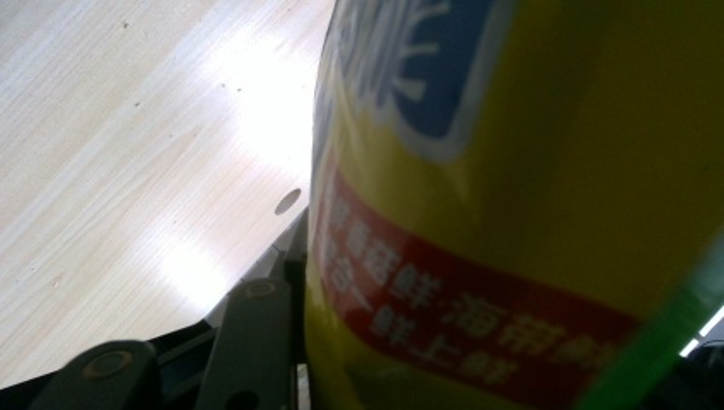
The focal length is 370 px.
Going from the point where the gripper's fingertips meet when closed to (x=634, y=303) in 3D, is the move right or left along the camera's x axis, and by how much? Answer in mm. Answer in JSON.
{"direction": "right", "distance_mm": 29}

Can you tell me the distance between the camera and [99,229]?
0.286 m

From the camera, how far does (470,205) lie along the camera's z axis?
0.167ft

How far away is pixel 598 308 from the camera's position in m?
0.052

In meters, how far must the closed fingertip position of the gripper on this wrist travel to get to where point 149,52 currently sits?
0.177

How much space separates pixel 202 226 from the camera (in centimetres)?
35.4

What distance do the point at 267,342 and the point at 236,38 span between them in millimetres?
224

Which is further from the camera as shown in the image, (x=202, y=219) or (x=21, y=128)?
(x=202, y=219)

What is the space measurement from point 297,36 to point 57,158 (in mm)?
174

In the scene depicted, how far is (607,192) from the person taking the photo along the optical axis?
0.048 metres

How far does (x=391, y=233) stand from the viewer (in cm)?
5.7

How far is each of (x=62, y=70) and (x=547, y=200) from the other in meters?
0.218

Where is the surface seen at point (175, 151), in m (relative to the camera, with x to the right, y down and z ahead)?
(-0.140, -0.041, 0.278)

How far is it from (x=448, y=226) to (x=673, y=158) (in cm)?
2.9

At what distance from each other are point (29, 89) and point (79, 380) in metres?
0.174

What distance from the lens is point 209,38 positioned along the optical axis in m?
0.221

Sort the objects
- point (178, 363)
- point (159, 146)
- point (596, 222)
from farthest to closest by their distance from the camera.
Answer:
1. point (159, 146)
2. point (178, 363)
3. point (596, 222)

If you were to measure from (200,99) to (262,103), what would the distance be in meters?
0.053

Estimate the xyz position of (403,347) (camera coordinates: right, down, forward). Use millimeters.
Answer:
(7, 23, 60)

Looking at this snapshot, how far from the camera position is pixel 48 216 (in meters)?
0.240

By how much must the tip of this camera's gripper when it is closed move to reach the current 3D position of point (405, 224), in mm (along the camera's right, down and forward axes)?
(-2, -5, -57)

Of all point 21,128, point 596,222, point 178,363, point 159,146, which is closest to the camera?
point 596,222

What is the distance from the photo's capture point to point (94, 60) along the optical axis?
0.182 meters

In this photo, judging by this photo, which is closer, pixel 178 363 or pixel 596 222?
pixel 596 222

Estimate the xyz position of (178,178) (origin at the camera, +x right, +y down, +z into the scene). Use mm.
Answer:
(-149, -23, 302)

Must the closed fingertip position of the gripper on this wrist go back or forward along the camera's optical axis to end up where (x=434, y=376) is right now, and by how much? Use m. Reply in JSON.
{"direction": "back", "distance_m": 0.052}
